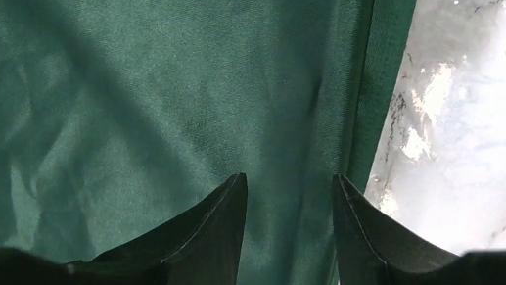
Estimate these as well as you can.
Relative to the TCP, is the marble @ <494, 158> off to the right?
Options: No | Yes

Yes

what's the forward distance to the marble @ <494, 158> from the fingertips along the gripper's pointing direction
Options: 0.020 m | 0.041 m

0.020 m

